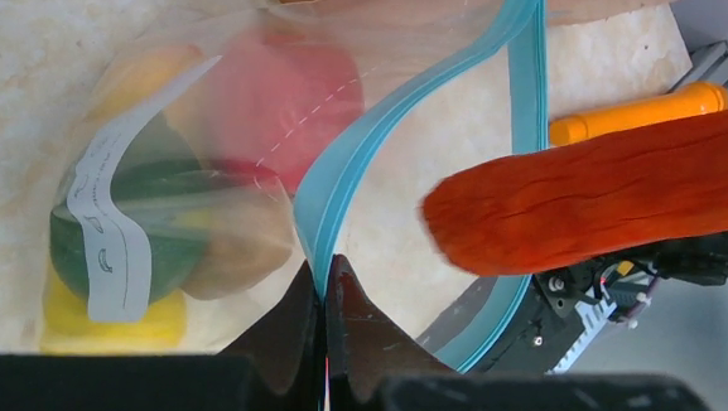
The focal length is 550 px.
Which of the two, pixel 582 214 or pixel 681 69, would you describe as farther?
pixel 681 69

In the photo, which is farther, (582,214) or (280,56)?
(280,56)

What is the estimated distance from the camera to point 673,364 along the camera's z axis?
60.9 centimetres

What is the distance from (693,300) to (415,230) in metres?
0.389

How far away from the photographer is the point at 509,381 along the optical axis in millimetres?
34

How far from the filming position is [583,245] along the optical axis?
0.133m

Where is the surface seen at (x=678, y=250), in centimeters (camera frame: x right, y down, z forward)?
(25.0, 3.6, 45.2)

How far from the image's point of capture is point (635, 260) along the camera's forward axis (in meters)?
0.499

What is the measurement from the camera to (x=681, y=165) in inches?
4.55

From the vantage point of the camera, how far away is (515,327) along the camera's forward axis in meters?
0.484

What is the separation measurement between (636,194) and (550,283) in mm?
400

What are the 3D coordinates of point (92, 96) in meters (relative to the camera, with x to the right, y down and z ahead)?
(-0.160, -0.064, 0.309)

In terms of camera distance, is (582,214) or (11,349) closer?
(582,214)

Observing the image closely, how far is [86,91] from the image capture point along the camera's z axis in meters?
0.311

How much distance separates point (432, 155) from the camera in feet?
1.460

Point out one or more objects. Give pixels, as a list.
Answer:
- teal zipper [418, 86]
- clear zip-top bag [199, 146]

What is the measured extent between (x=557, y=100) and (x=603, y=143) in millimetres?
418

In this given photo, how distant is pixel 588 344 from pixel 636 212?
0.462 m
